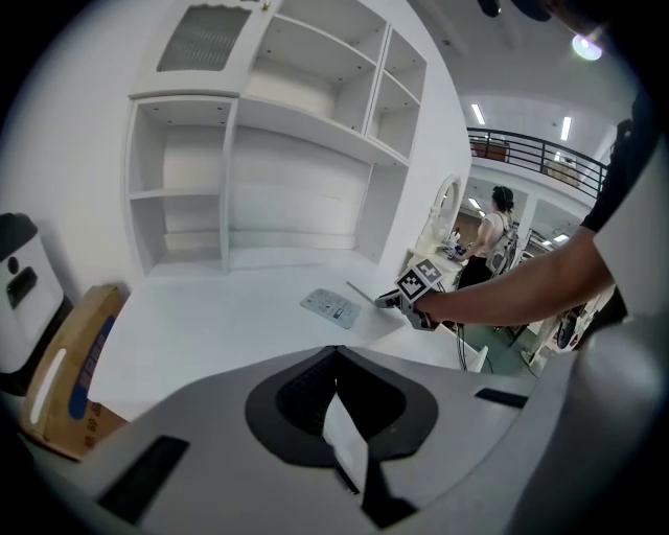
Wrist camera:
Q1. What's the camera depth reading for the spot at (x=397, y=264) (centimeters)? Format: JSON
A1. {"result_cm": 143.7}

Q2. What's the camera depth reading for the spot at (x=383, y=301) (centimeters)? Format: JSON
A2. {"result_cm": 42.6}

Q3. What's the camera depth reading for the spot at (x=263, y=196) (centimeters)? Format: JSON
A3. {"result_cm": 60.7}

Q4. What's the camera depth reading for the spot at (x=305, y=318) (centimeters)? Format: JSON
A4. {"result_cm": 37.6}

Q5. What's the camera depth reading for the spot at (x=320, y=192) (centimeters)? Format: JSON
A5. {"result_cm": 72.4}

